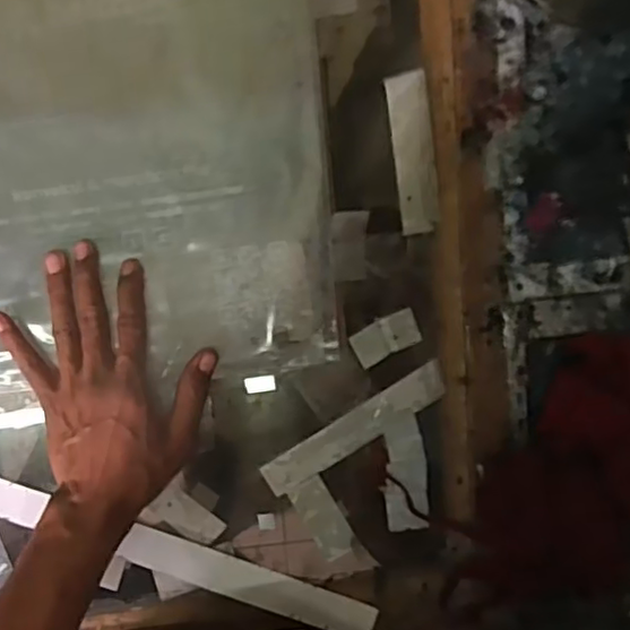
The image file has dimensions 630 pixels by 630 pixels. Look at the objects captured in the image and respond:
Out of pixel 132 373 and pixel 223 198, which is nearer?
pixel 132 373

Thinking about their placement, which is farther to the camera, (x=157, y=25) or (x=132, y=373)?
(x=157, y=25)

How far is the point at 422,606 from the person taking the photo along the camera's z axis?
509mm

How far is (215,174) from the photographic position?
0.496 metres

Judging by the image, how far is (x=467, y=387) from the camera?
0.527 meters

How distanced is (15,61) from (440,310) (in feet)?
1.065

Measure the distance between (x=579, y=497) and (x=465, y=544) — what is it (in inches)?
3.29

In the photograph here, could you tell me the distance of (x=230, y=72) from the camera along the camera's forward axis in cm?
50.2

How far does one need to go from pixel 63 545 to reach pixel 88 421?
0.274 ft

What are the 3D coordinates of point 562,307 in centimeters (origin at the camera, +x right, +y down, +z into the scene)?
(16.1, 0.3, 54.1)

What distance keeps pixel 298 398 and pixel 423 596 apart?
6.74 inches

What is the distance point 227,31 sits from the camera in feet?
1.647

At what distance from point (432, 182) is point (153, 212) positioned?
188 mm

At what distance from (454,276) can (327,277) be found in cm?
8.5

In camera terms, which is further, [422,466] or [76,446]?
[422,466]

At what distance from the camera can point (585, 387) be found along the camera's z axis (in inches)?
21.31

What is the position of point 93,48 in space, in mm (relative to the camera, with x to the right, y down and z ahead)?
(-147, -167, 481)

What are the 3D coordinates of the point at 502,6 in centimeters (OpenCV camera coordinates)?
(10.8, -18.3, 53.4)

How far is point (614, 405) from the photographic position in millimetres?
539

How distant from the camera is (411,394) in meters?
0.521

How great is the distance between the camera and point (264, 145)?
50.4 cm
